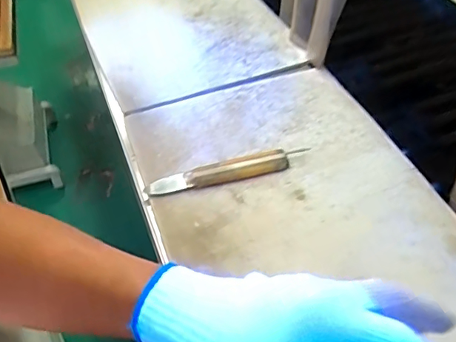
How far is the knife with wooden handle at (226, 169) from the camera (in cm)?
53.9
